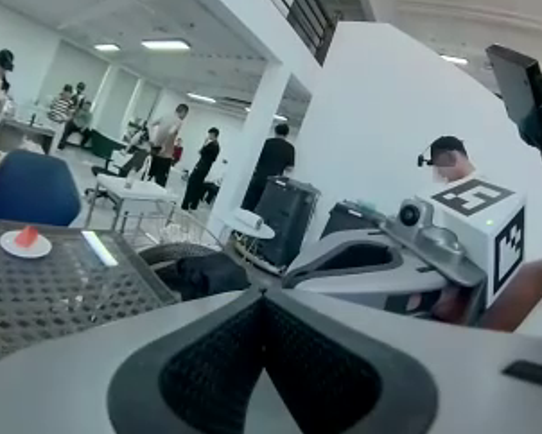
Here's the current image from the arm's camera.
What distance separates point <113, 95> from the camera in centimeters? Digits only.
502

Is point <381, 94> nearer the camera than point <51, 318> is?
No.

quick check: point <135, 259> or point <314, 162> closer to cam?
point <135, 259>

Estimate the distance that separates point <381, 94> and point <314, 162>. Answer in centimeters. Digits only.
118

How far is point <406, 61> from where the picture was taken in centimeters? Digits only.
275

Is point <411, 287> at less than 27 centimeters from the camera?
Yes.

